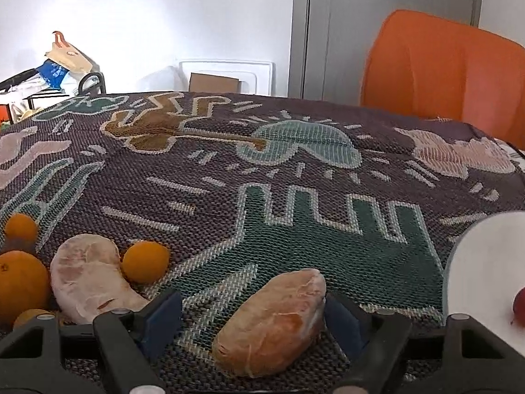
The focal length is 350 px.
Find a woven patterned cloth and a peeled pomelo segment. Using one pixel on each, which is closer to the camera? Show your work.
Woven patterned cloth: at (287, 194), depth: about 25.4 cm
Peeled pomelo segment: at (273, 342), depth: about 12.9 cm
Depths: 12.9 < 25.4
Closer: peeled pomelo segment
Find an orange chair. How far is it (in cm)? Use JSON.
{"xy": [458, 78], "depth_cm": 59.2}
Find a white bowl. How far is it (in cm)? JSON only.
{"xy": [518, 249], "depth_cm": 16.8}
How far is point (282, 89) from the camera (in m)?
1.590
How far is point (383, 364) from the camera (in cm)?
6.5
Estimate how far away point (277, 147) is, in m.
0.318
